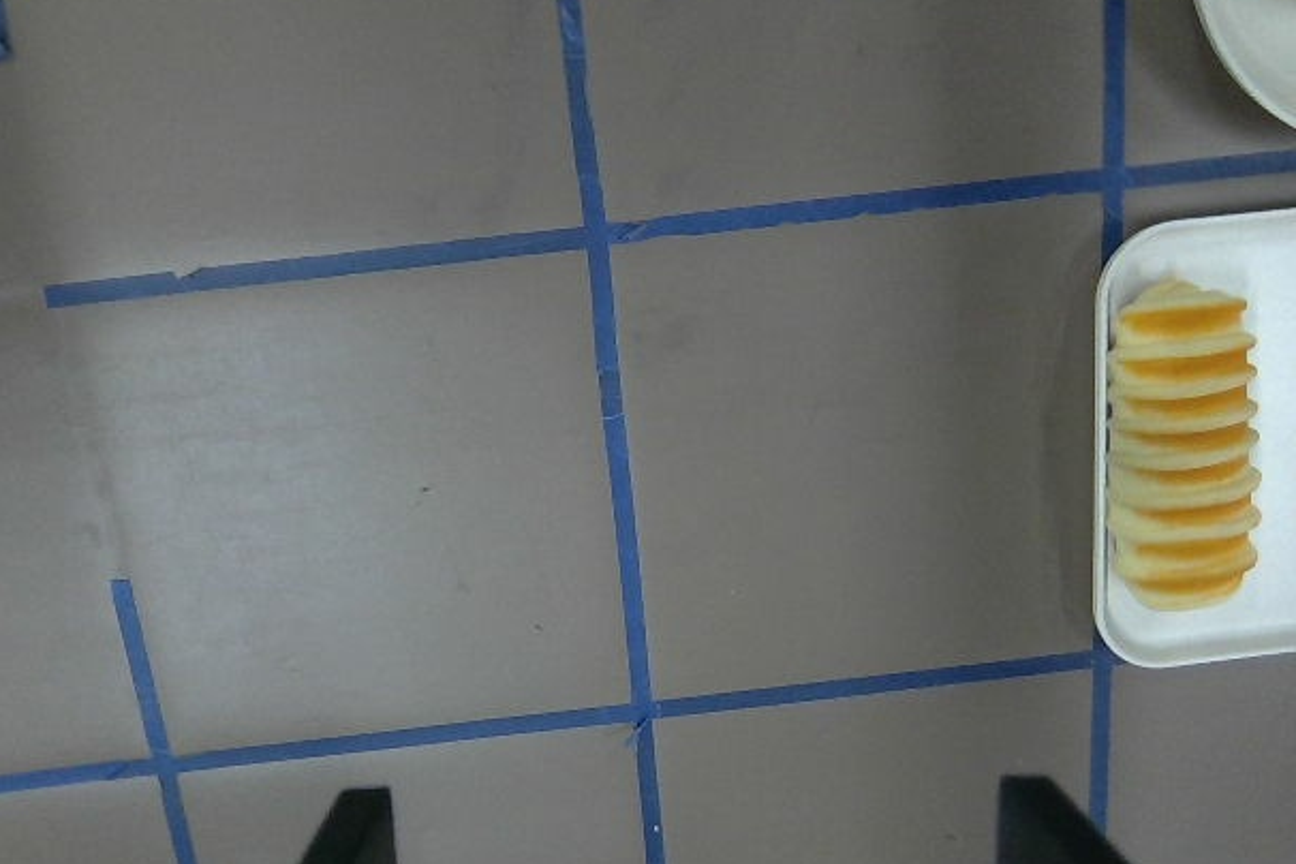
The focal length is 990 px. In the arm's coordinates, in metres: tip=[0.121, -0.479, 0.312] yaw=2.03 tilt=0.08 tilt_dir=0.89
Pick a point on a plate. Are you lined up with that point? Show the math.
Plate: at (1241, 255)
Going straight down, the gripper lands at: (620, 448)
Gap right in the image ~ 0.292 m
Gap up in the image ~ 0.084 m
Image right, in the arm's axes = (cos(yaw), sin(yaw)) = (cos(2.03), sin(2.03)) = (-0.443, 0.896)
Image up, in the arm's axes = (-sin(yaw), cos(yaw)) = (-0.896, -0.443)
Move = gap right * image right + gap up * image up = 0.292 * (-0.443, 0.896) + 0.084 * (-0.896, -0.443) = (-0.205, 0.224) m
New position = tip + move = (0.121, -0.479) + (-0.205, 0.224) = (-0.084, -0.255) m
Distance to move = sqrt((-0.205)**2 + 0.224**2) = 0.304 m
Lined up (within 0.02 m)? 0.304 >= 0.02, so no
